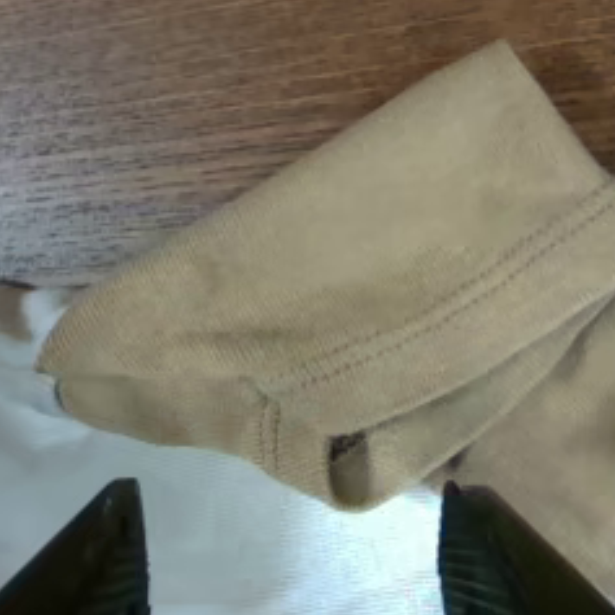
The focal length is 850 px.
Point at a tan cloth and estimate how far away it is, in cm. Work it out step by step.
Position in the image: (382, 333)
Endpoints: (377, 501), (534, 83)
Apparent size = √((534 − 377)² + (501 − 83)²) = 447 px
Actual size ≈ 7.2 cm
Depth = focal length × actual size ÷ apparent size = 850 × 7.2 ÷ 447 = 13.7 cm
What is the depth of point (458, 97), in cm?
13.5
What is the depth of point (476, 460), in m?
0.14
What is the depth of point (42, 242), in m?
0.17
